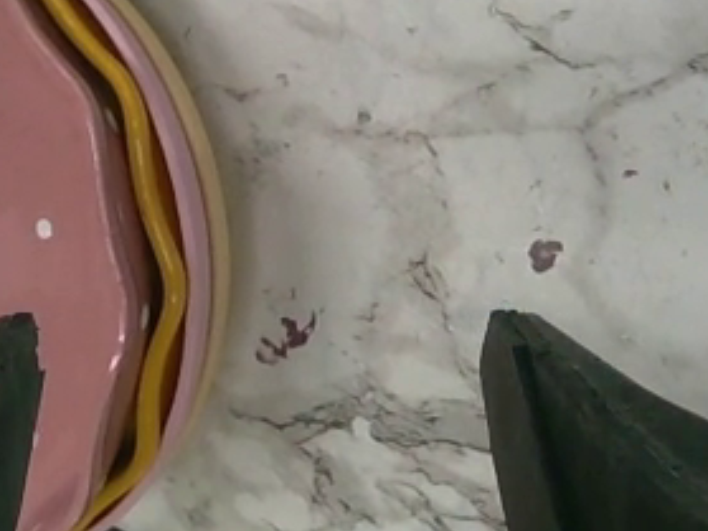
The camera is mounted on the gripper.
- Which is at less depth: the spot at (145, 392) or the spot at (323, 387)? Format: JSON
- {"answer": "spot at (145, 392)"}
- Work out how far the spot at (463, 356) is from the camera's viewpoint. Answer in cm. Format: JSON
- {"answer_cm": 27.6}
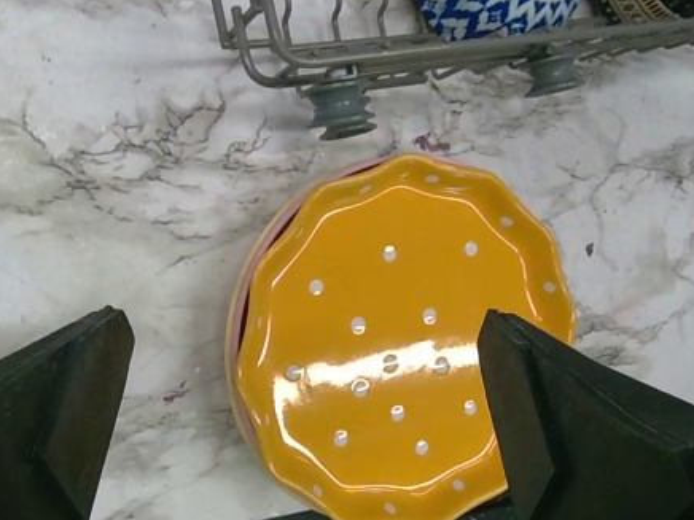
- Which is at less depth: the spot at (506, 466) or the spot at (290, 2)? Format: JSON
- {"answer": "spot at (506, 466)"}
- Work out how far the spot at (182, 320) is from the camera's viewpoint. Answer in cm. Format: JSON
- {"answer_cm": 31.8}
